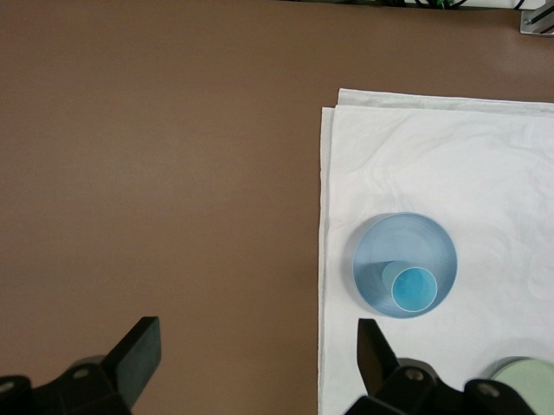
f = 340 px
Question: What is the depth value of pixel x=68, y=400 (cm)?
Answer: 9.1

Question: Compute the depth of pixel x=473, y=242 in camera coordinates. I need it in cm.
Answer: 64.0

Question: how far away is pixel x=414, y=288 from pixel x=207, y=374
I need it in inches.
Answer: 16.4

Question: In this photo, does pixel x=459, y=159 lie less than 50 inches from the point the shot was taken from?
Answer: Yep

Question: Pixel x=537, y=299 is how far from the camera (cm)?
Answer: 65.2

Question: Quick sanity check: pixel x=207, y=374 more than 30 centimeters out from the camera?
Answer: Yep

